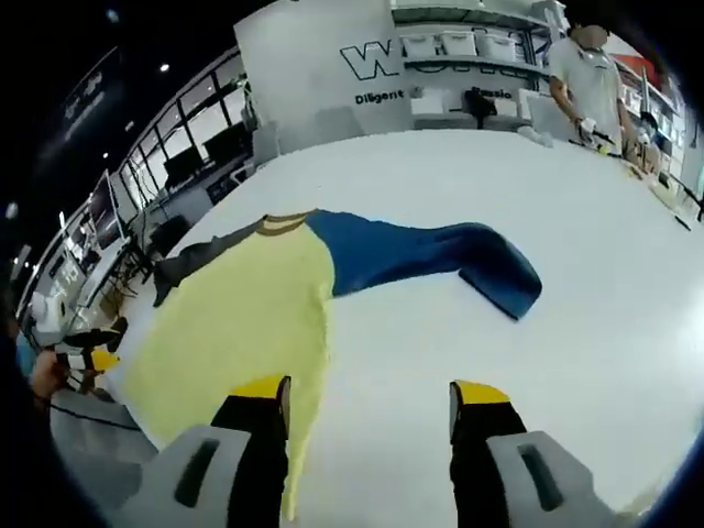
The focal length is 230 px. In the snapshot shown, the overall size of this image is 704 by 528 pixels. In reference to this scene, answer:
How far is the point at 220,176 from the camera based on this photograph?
1.807 meters

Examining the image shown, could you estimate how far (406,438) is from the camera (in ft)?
0.465

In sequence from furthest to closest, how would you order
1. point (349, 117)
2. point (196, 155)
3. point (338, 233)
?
point (196, 155) → point (349, 117) → point (338, 233)

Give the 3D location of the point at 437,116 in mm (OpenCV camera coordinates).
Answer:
(600, -1331, 1535)

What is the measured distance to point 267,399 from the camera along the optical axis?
76 mm

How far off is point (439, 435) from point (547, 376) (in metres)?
0.107

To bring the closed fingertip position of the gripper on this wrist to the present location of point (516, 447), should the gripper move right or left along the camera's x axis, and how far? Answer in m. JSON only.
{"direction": "right", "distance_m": 0.036}

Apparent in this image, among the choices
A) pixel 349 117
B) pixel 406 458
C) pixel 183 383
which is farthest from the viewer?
pixel 349 117

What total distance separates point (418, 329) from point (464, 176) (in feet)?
1.241

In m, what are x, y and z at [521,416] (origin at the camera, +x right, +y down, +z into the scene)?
(0.124, 0.111, 0.127)

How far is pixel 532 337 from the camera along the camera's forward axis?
17.2cm

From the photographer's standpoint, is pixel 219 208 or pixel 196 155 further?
pixel 196 155

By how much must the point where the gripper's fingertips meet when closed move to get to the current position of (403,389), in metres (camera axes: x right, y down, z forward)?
(0.020, 0.038, 0.044)

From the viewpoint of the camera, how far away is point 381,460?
0.433 ft

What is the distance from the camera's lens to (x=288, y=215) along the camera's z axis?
1.479ft

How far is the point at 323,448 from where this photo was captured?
0.144 m

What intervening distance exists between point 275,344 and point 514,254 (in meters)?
0.267

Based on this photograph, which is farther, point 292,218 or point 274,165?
point 274,165

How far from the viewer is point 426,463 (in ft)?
0.405

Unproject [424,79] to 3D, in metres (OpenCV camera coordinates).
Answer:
(0.613, -2.044, 1.720)

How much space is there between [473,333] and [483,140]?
2.537 ft

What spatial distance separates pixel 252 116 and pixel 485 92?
98.99 inches

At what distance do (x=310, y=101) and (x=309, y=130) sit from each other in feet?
1.155

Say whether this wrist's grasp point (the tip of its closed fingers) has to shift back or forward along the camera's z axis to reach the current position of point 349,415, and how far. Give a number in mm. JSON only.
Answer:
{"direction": "forward", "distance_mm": 36}

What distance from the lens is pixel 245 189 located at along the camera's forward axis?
2.376ft

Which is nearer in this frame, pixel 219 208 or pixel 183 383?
pixel 183 383

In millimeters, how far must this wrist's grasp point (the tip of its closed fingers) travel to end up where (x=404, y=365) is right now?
67
